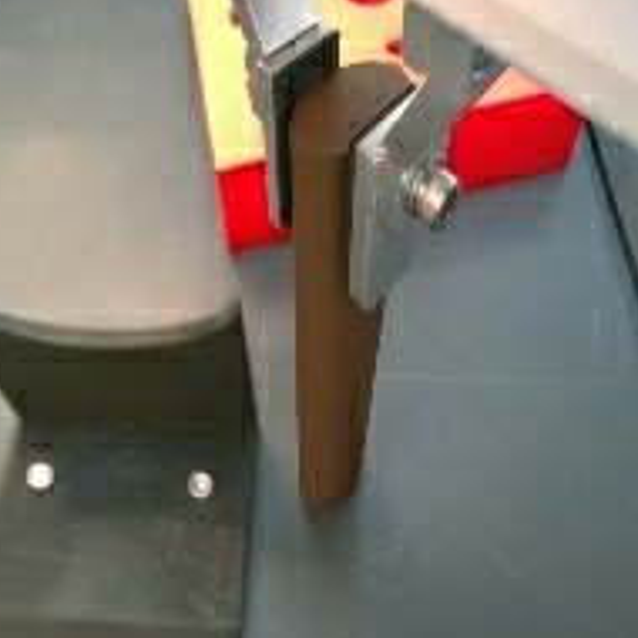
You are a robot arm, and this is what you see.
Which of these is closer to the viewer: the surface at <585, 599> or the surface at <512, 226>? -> the surface at <585, 599>
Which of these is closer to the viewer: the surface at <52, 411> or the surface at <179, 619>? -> the surface at <179, 619>
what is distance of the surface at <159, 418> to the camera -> around 24.8 centimeters
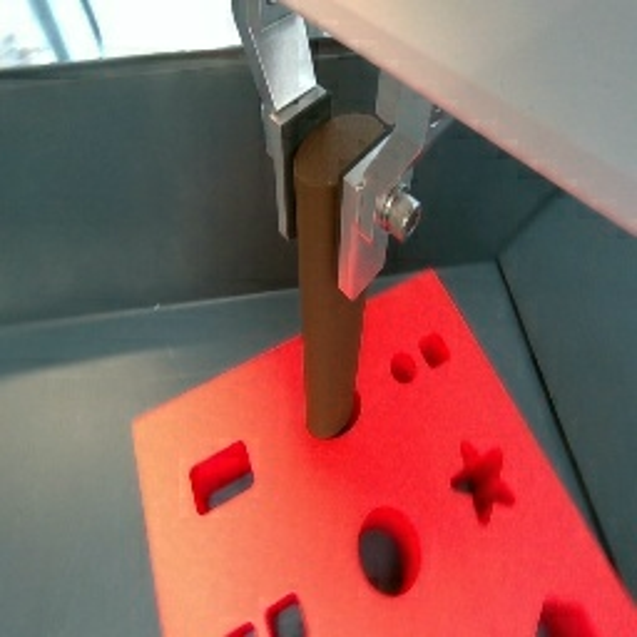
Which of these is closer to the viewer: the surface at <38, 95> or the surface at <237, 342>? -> the surface at <38, 95>
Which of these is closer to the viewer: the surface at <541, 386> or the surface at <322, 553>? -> the surface at <322, 553>
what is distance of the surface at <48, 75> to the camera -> around 23.8 centimeters
